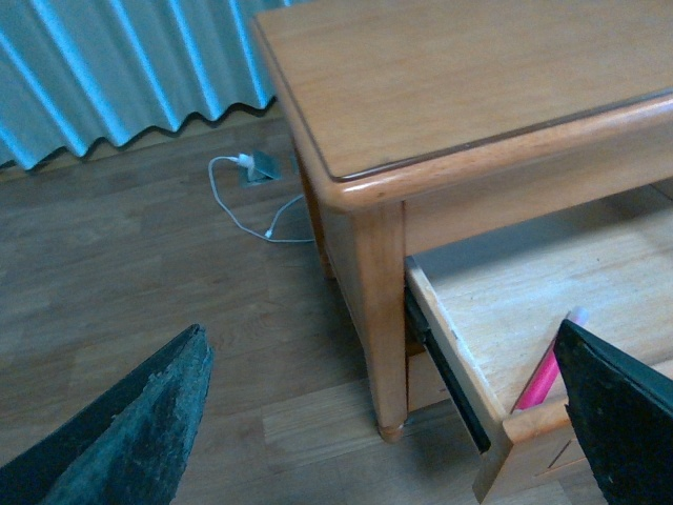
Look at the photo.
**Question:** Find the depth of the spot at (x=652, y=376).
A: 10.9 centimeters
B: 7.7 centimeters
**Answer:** B

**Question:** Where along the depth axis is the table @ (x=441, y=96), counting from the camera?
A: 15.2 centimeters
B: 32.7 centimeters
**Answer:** B

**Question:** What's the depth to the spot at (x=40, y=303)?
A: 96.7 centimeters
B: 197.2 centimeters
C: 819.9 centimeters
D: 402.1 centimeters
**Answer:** A

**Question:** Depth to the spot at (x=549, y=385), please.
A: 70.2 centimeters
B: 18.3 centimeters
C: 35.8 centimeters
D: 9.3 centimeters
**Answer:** C

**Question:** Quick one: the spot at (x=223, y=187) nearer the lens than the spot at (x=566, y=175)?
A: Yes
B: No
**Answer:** B

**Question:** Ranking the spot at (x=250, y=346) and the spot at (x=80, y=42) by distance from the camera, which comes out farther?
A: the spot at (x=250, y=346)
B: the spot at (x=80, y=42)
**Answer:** B

